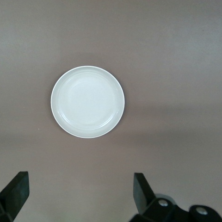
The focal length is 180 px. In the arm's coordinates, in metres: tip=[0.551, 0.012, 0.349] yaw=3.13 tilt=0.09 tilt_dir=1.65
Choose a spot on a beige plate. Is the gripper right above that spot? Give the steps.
Beige plate: at (87, 101)
Spot straight below the gripper: (88, 108)
Offset right in the image ~ -0.003 m
Offset up in the image ~ 0.019 m
Image right, in the arm's axes = (cos(yaw), sin(yaw)) = (cos(3.13), sin(3.13)) = (-1.000, 0.012)
Image up, in the arm's axes = (-sin(yaw), cos(yaw)) = (-0.012, -1.000)
Move = offset right * image right + offset up * image up = -0.003 * (-1.000, 0.012) + 0.019 * (-0.012, -1.000) = (0.003, -0.019) m
New position = tip + move = (0.551, 0.012) + (0.003, -0.019) = (0.554, -0.007) m
Distance to move = sqrt(0.003**2 + (-0.019)**2) = 0.019 m
Lined up (within 0.02 m)? 0.019 < 0.02, so yes
